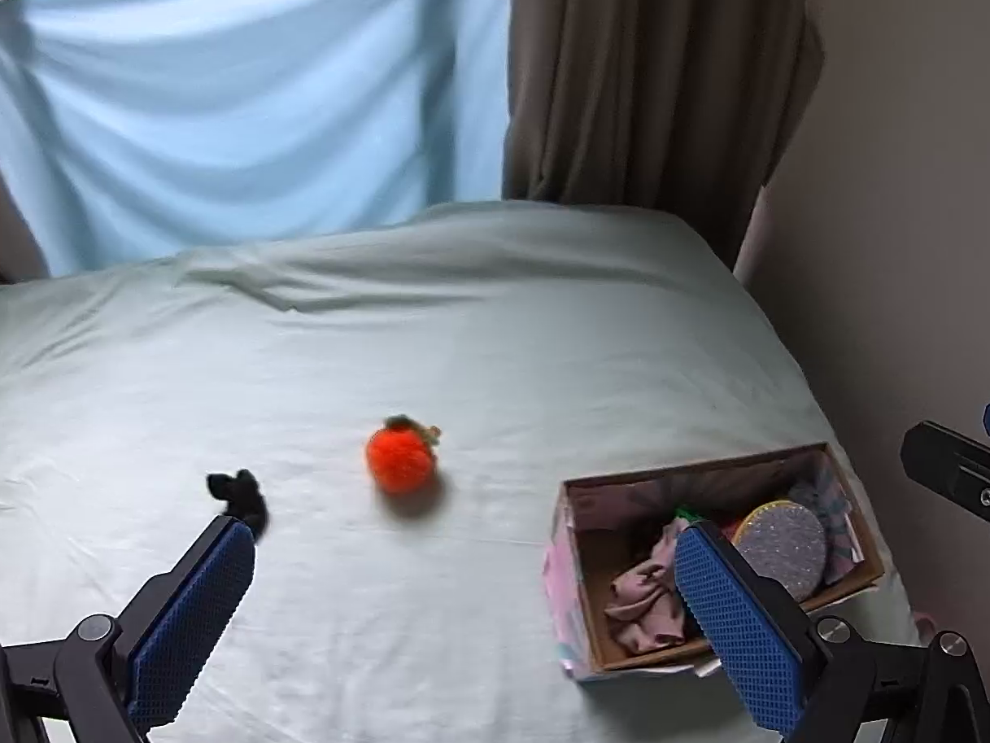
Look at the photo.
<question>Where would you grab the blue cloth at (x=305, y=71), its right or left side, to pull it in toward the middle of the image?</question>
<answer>right</answer>
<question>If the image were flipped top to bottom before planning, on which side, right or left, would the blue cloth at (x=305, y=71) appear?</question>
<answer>left</answer>
